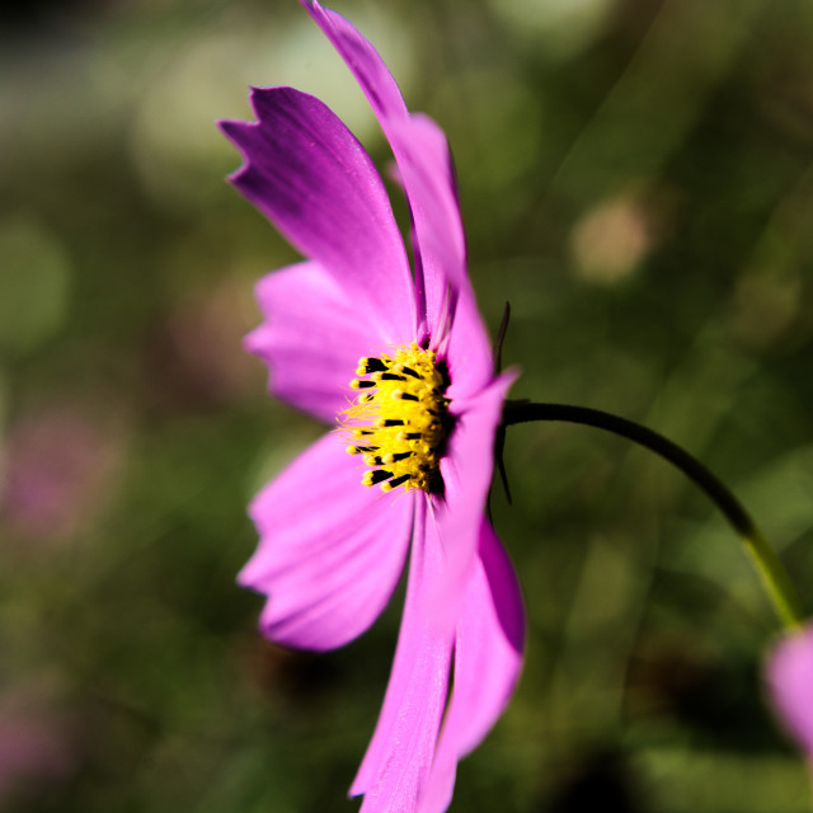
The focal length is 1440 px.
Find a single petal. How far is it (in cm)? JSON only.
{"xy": [409, 692], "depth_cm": 13.9}
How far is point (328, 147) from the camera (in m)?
0.147
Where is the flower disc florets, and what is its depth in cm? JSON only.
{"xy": [399, 418], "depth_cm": 14.9}
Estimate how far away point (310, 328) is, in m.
0.171
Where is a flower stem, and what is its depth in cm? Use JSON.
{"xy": [694, 474], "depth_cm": 12.3}
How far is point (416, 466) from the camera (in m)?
0.149
